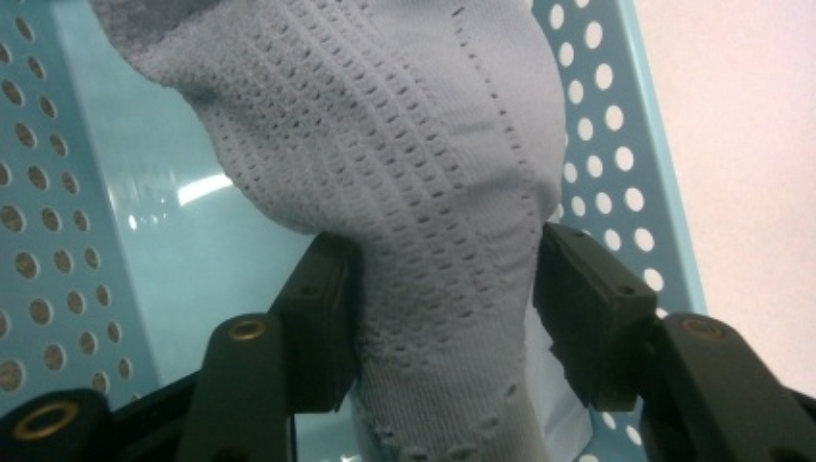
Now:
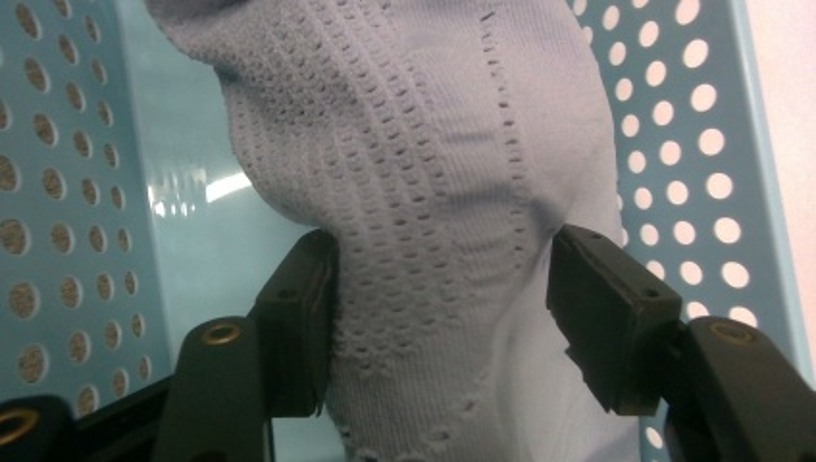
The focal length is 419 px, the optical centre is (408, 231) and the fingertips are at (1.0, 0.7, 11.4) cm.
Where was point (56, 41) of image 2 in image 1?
[1, 87]
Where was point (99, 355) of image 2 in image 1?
[76, 363]
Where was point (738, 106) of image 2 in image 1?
[638, 118]
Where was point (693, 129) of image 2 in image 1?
[604, 132]
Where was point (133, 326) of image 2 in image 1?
[110, 333]
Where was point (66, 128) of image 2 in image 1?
[19, 166]
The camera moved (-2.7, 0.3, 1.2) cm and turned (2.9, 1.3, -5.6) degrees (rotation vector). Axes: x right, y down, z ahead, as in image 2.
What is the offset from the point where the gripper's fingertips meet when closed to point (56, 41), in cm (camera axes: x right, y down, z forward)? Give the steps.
Same point in image 1: (1, 87)
Lens distortion: small
Without the rotation = (1, 87) rotated by (-2.9, -1.3, 5.6) degrees = (5, 68)
Shift in x = 5 - 56 = -51 px
Pixels from centre = 5 - 408 = -403 px
Depth = (focal length * move right - pixels from centre * move ahead) / shift = (419 * (-2.7) - (-403) * 1.2) / (-51) = (-1131.3 - (-483.6)) / (-51) = -647.7 / (-51) = 12.7 cm
Right of the camera = (x - centre x) * depth / focal length = (56 - 408) * 12.7 / 419 = -10.7 cm
Down from the camera = (y - centre y) * depth / focal length = (41 - 231) * 12.7 / 419 = -5.8 cm
From the fingertips = (right, down, depth) - fingertips = (-10.7, -5.8, 12.7) - (1.0, 0.7, 11.4) = (-11.7, -6.5, 1.3) cm
Between the fingers? no
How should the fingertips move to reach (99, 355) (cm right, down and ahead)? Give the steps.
Same point in image 1: (76, 363)
Lens distortion: small
Without the rotation = (76, 363) rotated by (-2.9, -1.3, 5.6) degrees = (42, 355)
Shift in x = 42 - 99 = -57 px
Pixels from centre = 42 - 408 = -366 px
Depth = (focal length * move right - pixels from centre * move ahead) / shift = (419 * (-2.7) - (-366) * 1.2) / (-57) = (-1131.3 - (-439.2)) / (-57) = -692.1 / (-57) = 12.1 cm
Right of the camera = (x - centre x) * depth / focal length = (99 - 408) * 12.1 / 419 = -8.9 cm
Down from the camera = (y - centre y) * depth / focal length = (355 - 231) * 12.1 / 419 = 3.6 cm
From the fingertips = (right, down, depth) - fingertips = (-8.9, 3.6, 12.1) - (1.0, 0.7, 11.4) = (-9.9, 2.9, 0.7) cm
Between the fingers? no
